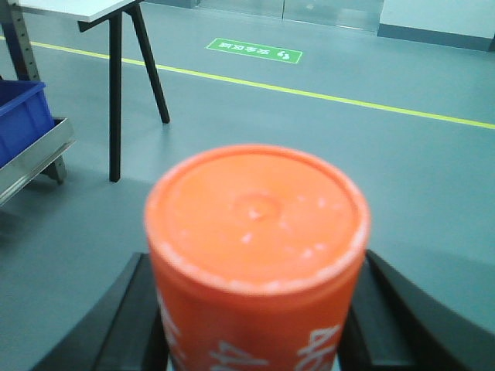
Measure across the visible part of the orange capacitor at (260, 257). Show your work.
Physical size: about 4.5 cm
Endpoints: (150, 257), (364, 257)
Size in the image = 364 - 150 = 214 px
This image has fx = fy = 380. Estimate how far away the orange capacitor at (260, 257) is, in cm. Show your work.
Depth = focal length * physical size / size in the image = 380 * 4.5 / 214 = 8.0 cm
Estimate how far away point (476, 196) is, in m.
1.68
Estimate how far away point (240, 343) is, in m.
0.08
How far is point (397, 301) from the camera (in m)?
0.09
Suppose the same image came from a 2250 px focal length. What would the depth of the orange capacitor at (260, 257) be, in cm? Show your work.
Depth = focal length * physical size / size in the image = 2250 * 4.5 / 214 = 47.3 cm
